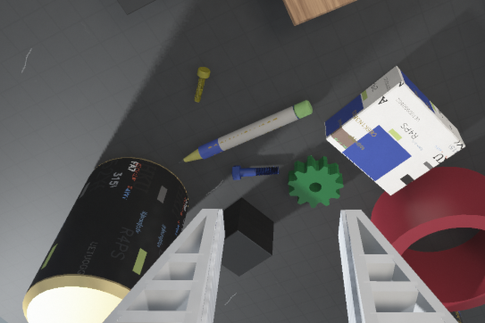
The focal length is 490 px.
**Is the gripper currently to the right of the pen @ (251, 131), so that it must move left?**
yes

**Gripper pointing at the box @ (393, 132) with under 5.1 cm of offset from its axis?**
no

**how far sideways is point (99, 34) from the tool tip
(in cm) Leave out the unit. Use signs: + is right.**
-10.9

